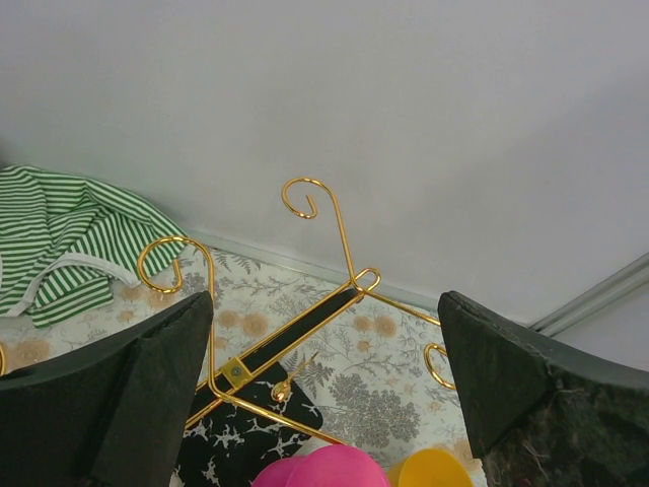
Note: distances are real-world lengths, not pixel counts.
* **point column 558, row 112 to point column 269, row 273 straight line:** 0.463 m
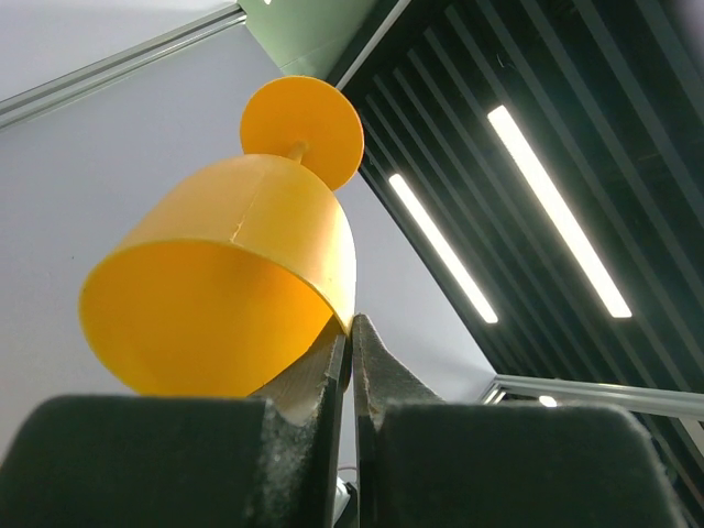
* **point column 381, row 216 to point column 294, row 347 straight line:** 0.802 m
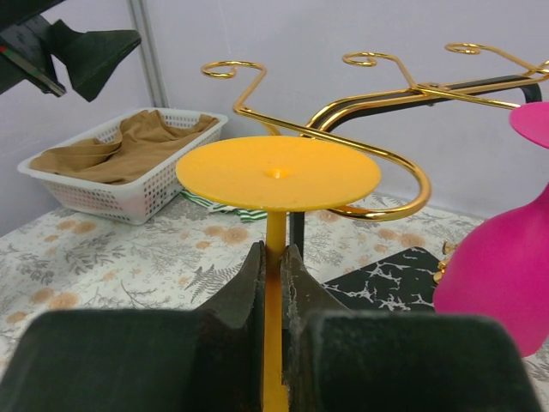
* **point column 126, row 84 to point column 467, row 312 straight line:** 0.818 m
